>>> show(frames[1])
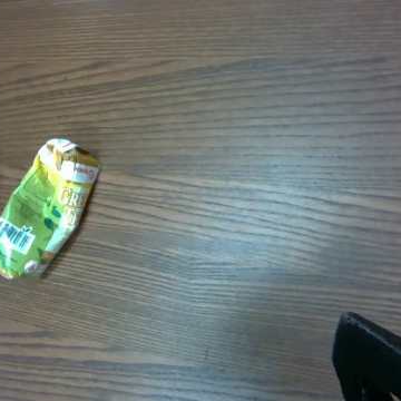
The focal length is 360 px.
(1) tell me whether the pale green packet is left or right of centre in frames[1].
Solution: left
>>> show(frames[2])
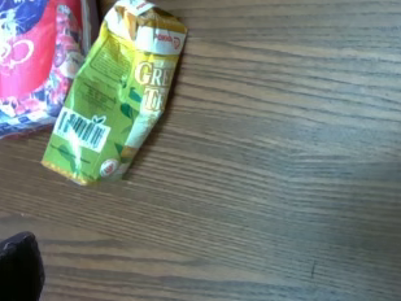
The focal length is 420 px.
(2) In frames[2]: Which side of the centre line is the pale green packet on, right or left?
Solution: left
